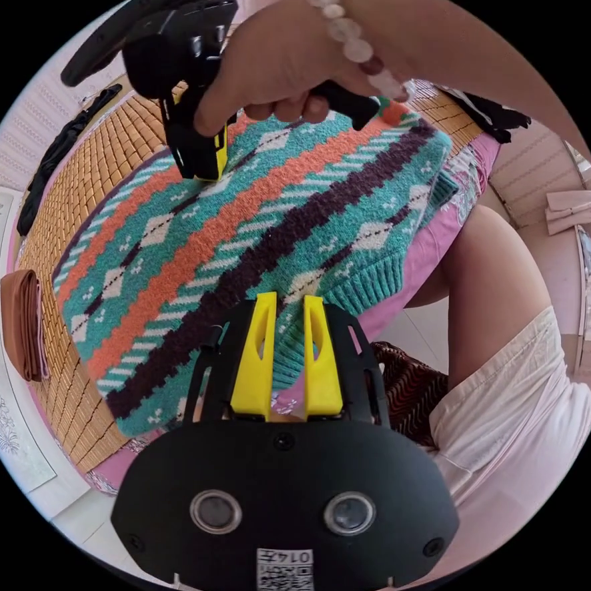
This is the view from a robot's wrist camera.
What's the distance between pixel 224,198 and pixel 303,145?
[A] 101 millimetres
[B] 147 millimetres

A

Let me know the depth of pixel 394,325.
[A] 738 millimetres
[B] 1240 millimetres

A

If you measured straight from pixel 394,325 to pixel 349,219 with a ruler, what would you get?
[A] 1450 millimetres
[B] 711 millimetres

B

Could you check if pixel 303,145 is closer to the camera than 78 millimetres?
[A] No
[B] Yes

A

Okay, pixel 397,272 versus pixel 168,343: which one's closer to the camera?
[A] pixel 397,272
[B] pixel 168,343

B

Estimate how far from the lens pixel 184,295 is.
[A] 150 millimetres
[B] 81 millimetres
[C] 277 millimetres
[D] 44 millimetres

A

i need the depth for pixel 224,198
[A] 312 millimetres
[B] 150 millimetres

B

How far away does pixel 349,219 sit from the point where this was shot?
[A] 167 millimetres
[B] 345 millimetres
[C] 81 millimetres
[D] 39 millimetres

A

